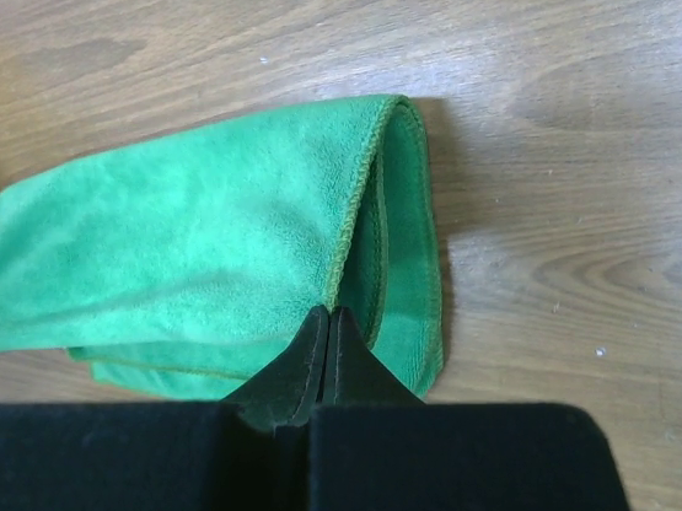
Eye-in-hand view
Q: distance between the surface at [487, 226] and the surface at [162, 35]? Give it in mm. A rough figure will do. Write numbers in words. Answer: One hundred ninety-nine millimetres
Farther one, the surface at [227, 261] or the surface at [600, 268]? Answer: The surface at [227, 261]
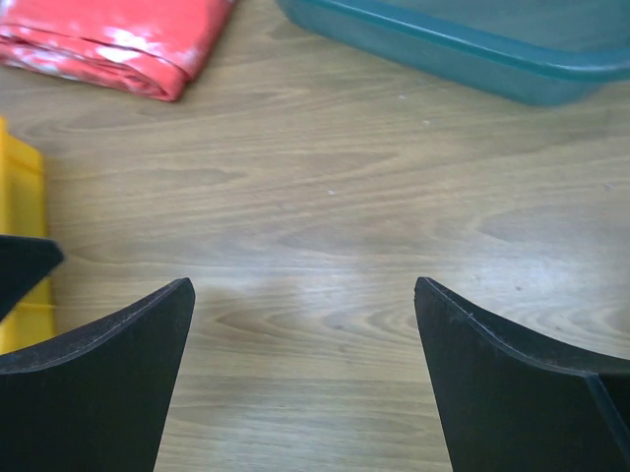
Q: distance between the surface at [289, 278] and the surface at [39, 178]? Give it in mm. A rough figure will do. Write numbers in words. Answer: Two hundred ninety-nine millimetres
Farther one, the surface at [289, 278] or the surface at [105, 252]? Answer: The surface at [105, 252]
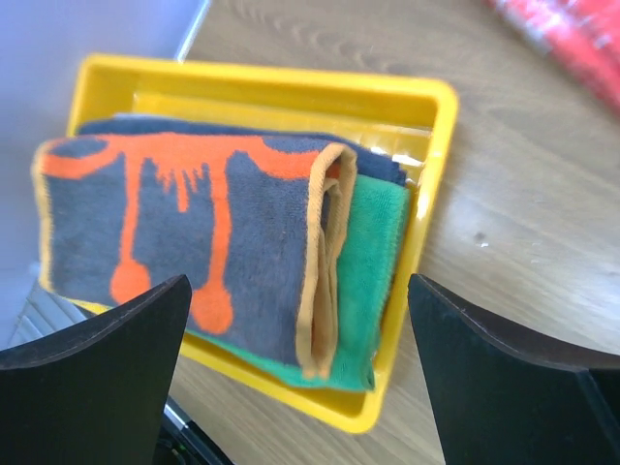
Q: distance between the surface at [46, 298] and the surface at [451, 428]? Give it in mm. A rough figure will do. Write numbers in words. Answer: Five hundred thirty-four millimetres
Farther one, the surface at [46, 298] or the surface at [2, 143]? Answer: The surface at [46, 298]
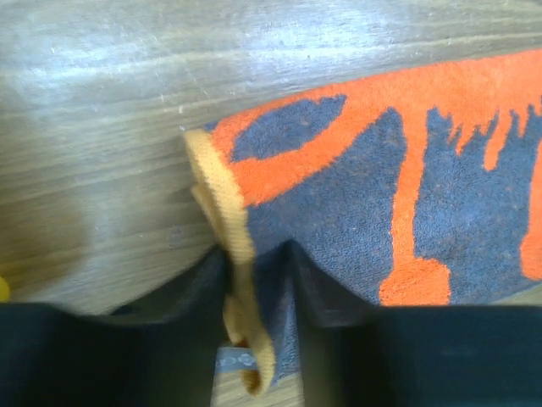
Q: distance between the surface at [290, 212] and the surface at [243, 45]? Give it in mm. A rough figure will do. Write numbers in words. Answer: Sixty-nine millimetres
